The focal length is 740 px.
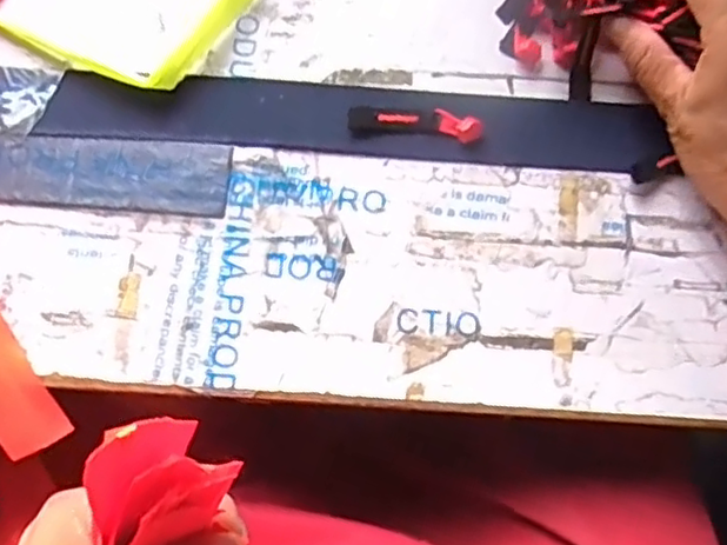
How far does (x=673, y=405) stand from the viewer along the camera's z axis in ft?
1.196

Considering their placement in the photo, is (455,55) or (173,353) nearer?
(173,353)

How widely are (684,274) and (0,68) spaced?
1.234 feet

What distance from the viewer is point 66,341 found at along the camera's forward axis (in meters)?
0.368

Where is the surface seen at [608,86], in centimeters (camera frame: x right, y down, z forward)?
(13.3, -10.1, 39.8)

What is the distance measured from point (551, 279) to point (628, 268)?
0.134ft

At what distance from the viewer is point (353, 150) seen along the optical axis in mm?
389

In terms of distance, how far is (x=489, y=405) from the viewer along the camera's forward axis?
0.363 metres

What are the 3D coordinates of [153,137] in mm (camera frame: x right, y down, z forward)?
(-111, -71, 388)

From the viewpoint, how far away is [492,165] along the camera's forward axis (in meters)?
0.389

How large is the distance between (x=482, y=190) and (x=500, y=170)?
15 millimetres

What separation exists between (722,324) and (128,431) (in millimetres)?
291

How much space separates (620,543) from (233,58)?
333 mm

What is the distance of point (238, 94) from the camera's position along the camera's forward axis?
15.51 inches

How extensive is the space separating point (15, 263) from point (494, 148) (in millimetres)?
254

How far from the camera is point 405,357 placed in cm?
36.7

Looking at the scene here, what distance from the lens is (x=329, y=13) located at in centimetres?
40.5

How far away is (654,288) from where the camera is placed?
1.232 feet

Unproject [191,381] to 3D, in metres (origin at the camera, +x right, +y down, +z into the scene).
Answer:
(-0.085, 0.054, 0.364)

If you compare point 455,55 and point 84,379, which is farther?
point 455,55
